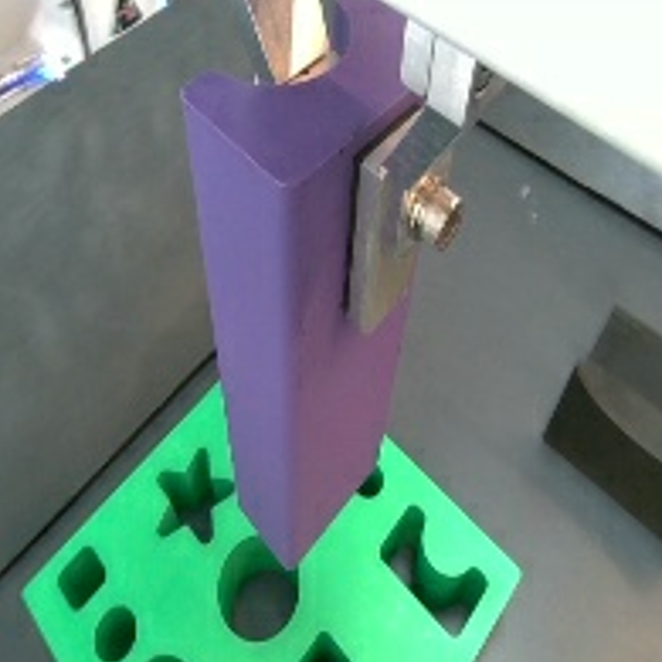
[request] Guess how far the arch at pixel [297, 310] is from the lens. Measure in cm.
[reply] 13.6
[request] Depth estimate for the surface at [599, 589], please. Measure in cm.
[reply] 38.2
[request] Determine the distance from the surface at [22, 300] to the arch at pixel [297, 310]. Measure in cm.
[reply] 48.9
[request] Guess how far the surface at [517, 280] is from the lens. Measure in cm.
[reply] 52.7
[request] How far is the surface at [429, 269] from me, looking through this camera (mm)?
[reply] 535
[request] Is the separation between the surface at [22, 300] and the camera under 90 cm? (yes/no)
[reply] yes
